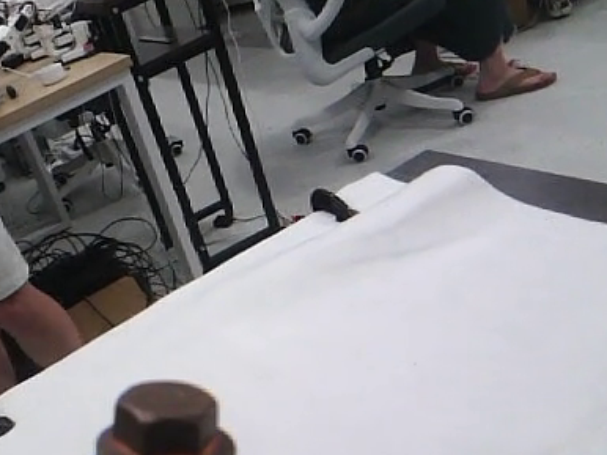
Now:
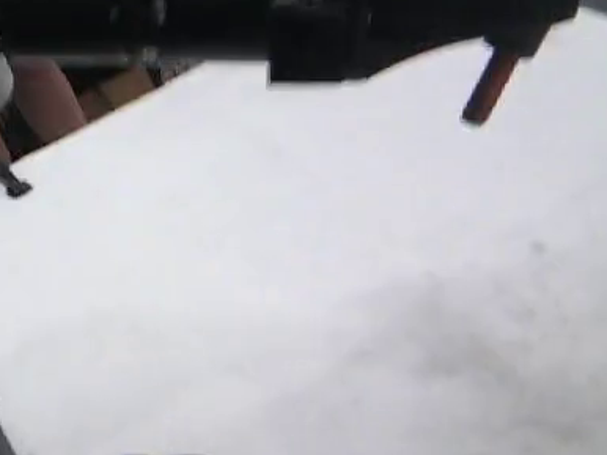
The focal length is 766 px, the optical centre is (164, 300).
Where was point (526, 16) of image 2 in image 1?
moved
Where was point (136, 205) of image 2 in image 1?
hidden
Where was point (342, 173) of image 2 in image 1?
[336, 401]
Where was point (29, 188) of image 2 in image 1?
[11, 424]
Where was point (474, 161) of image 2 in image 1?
[473, 383]
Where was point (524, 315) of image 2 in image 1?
out of view
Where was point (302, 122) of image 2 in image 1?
[289, 346]
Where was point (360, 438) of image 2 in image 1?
out of view
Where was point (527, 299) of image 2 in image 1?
out of view
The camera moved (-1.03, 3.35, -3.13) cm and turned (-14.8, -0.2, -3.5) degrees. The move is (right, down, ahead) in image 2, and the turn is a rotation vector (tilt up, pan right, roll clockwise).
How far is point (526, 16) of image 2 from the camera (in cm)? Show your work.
In image 1: it moved, so can't triangulate
Depth by eye ≈ 24.8 cm
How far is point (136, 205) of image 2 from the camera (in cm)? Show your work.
In image 1: hidden, so can't triangulate
Depth by eye ≈ 65.0 cm
